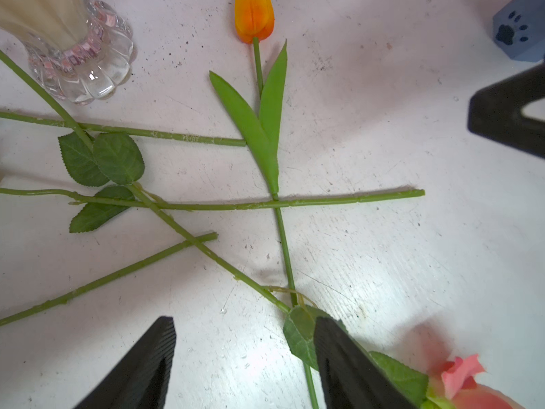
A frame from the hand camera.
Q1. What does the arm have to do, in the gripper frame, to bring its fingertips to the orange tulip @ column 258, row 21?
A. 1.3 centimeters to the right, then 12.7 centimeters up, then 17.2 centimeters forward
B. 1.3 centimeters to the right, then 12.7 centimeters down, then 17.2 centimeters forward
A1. A. 1.3 centimeters to the right, then 12.7 centimeters up, then 17.2 centimeters forward

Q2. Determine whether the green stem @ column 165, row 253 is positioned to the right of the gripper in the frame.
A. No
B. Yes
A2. A. No

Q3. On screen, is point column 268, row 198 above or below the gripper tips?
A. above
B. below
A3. A. above

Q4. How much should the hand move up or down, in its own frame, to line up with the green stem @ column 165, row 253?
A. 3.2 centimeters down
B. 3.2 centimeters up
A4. A. 3.2 centimeters down

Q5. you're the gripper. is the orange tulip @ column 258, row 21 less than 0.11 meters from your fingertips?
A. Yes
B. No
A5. B. No

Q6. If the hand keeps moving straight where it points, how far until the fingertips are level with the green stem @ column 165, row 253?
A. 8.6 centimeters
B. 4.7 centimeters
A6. A. 8.6 centimeters

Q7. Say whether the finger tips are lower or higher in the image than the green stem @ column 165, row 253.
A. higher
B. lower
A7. B. lower

